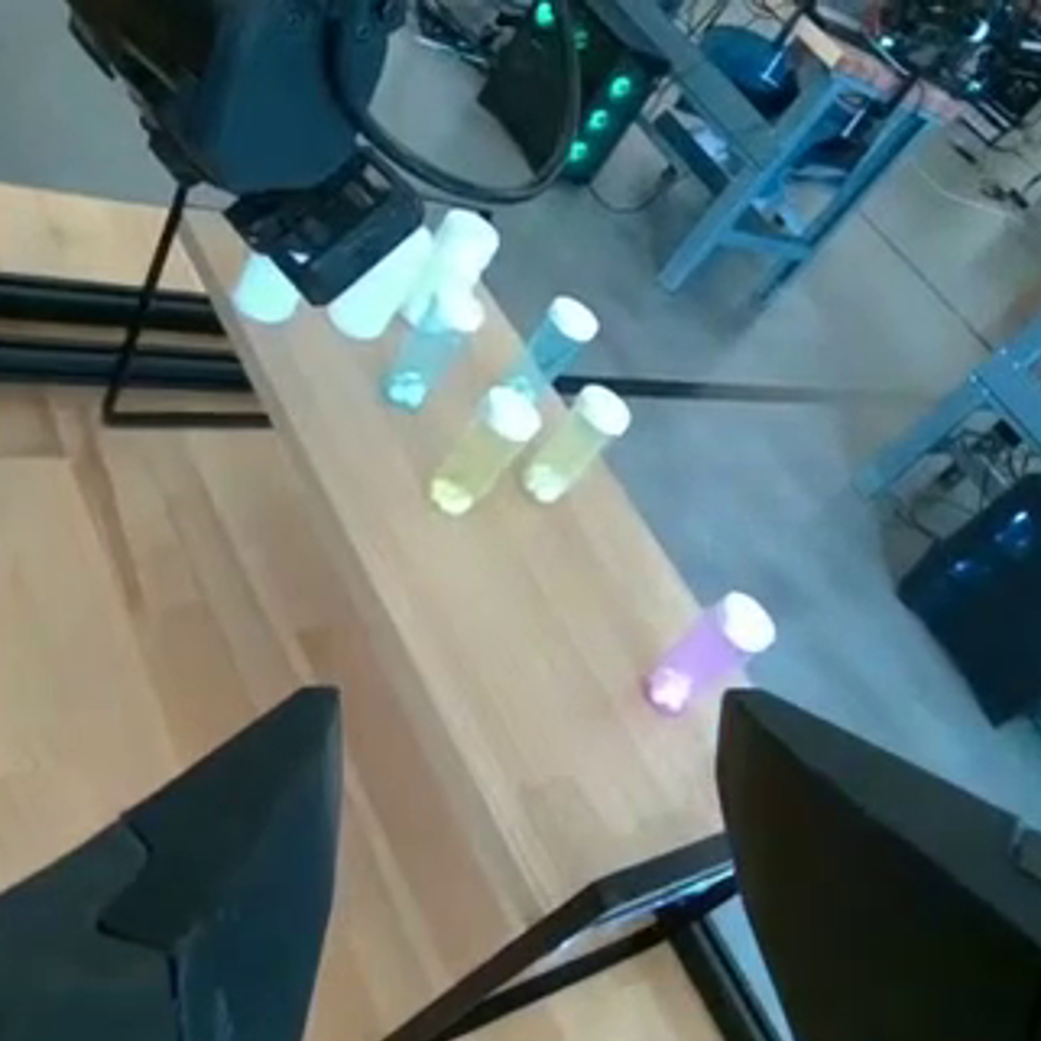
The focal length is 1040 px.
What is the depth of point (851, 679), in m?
2.610
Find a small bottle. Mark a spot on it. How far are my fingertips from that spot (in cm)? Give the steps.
Where the fingertips would meet: pixel (517, 751), depth: about 10.9 cm
Small bottle: pixel (504, 426), depth: about 45.1 cm
Forward = object depth - fingertip depth = 45.1 - 10.9 = 34.2 cm
Right of the fingertips: about 2.8 cm
Down from the fingertips: about -8.2 cm
Total distance = sqrt(forward^2 + right^2 + down^2) = sqrt(34.2^2 + 2.8^2 + (-8.2)^2) = 35.3 cm
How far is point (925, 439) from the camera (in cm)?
326.1
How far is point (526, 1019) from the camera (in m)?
0.513
